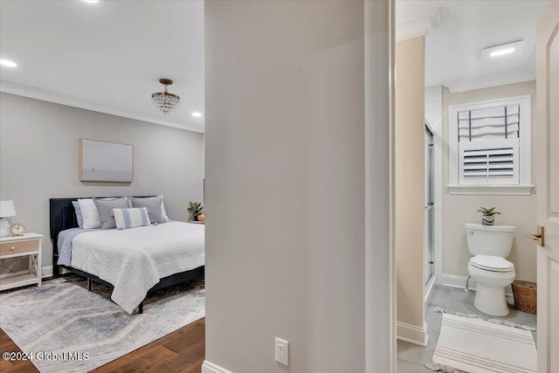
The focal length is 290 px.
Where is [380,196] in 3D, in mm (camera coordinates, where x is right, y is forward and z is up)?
(395, 1119, -41)

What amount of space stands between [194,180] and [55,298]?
10.3 feet

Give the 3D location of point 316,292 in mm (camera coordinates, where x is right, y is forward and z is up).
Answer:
(166, 1273, -471)

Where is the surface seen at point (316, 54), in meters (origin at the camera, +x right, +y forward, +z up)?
(0.17, 1.28, 0.59)

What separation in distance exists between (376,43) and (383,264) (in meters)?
0.87

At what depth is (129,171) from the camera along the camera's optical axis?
4.70 metres

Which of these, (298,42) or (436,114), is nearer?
(298,42)

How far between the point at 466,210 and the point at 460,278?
2.60ft

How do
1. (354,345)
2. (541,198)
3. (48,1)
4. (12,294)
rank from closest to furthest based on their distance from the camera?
(354,345), (541,198), (48,1), (12,294)

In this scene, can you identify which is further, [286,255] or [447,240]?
[447,240]

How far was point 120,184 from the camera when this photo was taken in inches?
183

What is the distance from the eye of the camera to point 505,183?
10.3 ft

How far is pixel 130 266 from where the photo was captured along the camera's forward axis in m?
2.69

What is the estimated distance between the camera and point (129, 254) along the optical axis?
2.74 meters

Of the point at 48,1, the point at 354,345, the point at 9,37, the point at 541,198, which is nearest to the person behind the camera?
the point at 354,345

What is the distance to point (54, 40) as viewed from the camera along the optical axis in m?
2.48

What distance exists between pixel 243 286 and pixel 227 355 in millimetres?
424

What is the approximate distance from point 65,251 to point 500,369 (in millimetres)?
4442

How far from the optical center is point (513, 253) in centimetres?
308

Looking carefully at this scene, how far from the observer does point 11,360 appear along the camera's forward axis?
1985 mm

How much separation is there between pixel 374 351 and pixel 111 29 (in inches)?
112

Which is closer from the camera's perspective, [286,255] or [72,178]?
[286,255]

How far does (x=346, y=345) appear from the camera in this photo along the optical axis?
47.3 inches
